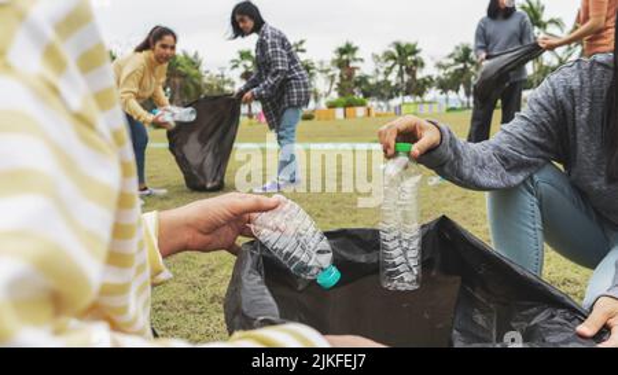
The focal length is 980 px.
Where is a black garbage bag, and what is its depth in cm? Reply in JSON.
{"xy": [409, 316], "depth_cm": 148.4}
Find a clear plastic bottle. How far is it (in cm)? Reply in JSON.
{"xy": [401, 223], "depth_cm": 159.1}
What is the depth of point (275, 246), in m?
1.399
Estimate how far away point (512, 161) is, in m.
1.570
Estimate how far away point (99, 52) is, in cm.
99.2
